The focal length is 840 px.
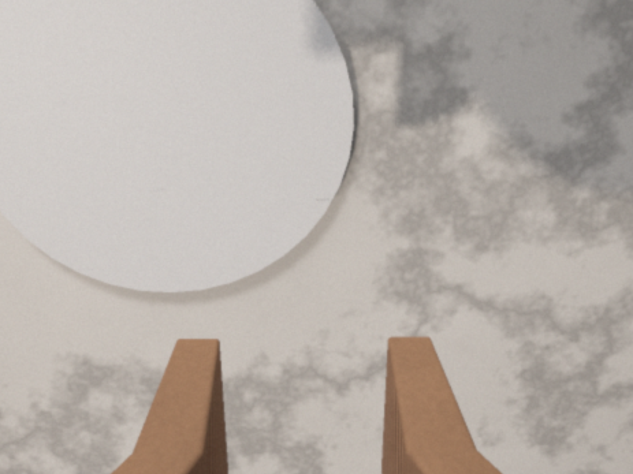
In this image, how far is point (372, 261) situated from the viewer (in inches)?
8.20

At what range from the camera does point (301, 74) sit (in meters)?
0.181

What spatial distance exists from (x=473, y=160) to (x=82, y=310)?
10.3cm

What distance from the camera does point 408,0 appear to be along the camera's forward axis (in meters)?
0.179

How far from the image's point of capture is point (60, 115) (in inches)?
7.13

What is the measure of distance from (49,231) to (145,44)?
0.165 feet

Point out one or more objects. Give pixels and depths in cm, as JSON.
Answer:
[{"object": "coaster", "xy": [156, 105], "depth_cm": 18.2}]

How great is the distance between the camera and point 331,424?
231mm

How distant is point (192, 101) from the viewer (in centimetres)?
18.2

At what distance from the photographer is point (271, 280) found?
0.209 metres

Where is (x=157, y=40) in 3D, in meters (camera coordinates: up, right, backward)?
(0.041, -0.033, -0.175)

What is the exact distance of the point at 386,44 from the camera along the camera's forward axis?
7.21 inches

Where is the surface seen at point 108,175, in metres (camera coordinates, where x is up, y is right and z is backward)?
(0.014, -0.047, -0.188)
